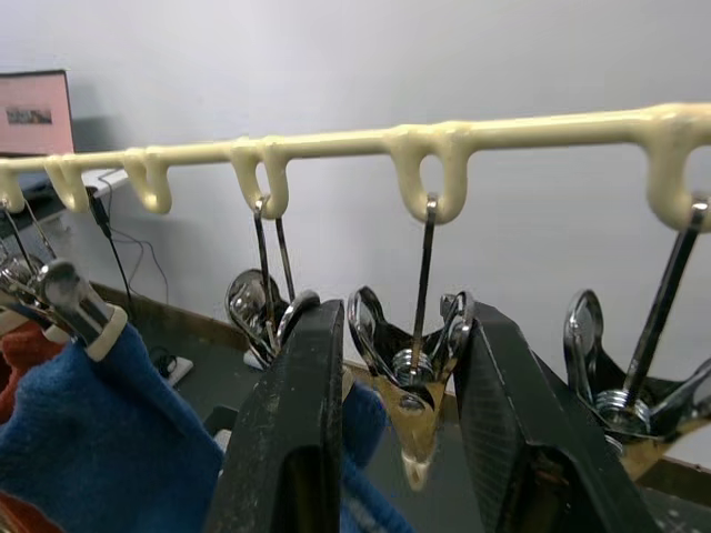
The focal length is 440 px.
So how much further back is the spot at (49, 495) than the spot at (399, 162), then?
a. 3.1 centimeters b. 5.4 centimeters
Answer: b
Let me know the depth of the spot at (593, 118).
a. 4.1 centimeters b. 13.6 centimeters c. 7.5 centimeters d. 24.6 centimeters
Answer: c
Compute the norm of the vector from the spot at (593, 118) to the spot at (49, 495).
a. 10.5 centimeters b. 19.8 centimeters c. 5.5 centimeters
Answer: b
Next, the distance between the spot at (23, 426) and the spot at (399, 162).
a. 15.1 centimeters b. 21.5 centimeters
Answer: a
